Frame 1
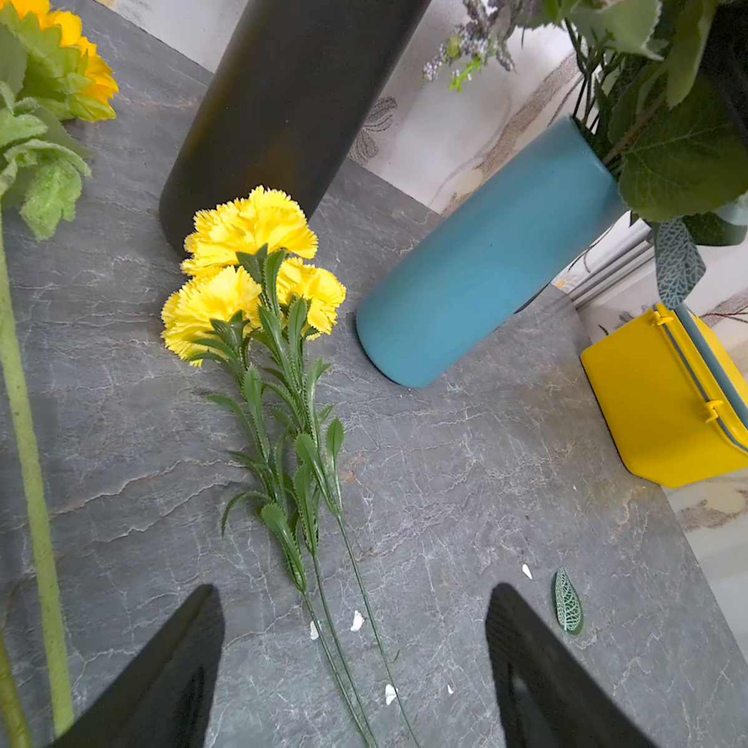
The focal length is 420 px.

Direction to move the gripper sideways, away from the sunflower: right.
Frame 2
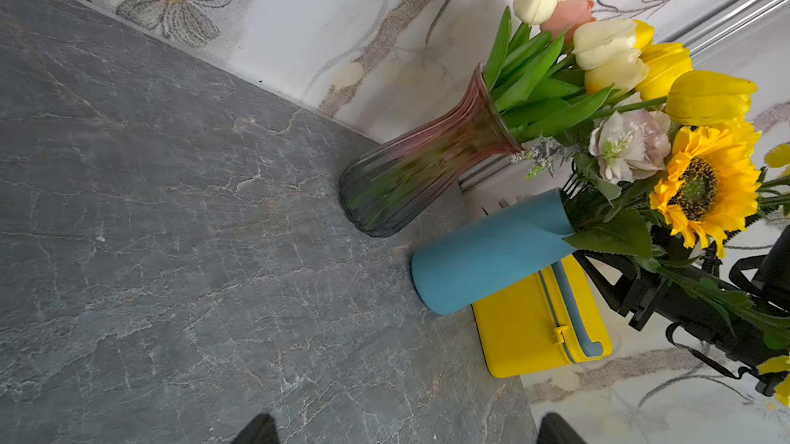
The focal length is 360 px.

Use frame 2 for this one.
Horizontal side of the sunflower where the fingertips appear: left
